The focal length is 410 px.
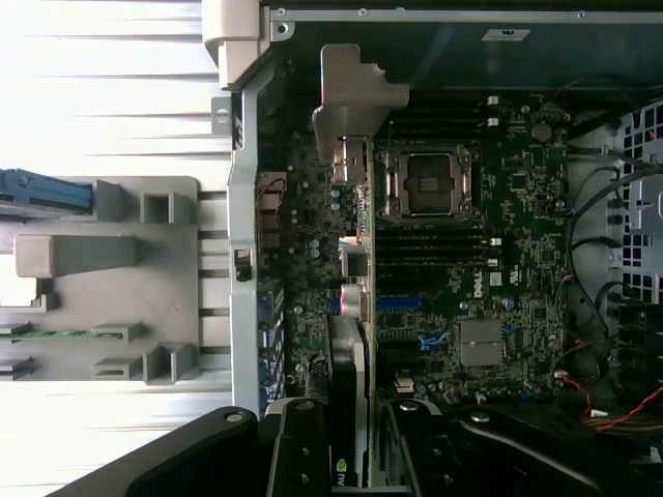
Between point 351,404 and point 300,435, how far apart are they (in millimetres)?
44

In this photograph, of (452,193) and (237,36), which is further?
(452,193)

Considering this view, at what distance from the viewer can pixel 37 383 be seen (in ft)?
1.366

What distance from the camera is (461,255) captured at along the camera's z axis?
1.321ft

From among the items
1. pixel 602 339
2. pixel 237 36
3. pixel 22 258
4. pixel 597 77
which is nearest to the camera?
pixel 237 36

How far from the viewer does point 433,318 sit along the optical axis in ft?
1.335

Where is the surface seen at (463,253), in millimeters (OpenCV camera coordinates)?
(131, 0, 402)

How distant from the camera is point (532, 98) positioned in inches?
15.83

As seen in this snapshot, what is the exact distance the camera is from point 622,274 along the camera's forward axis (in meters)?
0.419

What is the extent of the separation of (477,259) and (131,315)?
1.156 feet

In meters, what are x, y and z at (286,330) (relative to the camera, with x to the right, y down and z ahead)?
(-0.044, 0.077, 0.403)

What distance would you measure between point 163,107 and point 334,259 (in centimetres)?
23.3

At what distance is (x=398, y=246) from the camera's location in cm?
40.0

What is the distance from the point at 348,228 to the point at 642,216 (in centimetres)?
24.7

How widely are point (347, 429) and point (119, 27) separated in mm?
454

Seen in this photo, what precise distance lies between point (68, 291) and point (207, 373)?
0.162 metres

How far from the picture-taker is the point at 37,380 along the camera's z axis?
0.409 metres

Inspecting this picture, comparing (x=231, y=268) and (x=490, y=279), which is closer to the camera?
(x=231, y=268)

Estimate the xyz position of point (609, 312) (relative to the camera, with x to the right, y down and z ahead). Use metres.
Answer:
(0.279, 0.059, 0.404)

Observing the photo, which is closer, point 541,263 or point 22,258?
point 22,258

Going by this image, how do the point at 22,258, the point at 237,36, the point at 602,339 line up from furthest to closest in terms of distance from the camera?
1. the point at 602,339
2. the point at 22,258
3. the point at 237,36

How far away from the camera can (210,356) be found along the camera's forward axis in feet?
1.378

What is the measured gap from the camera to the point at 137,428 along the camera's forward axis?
420 millimetres
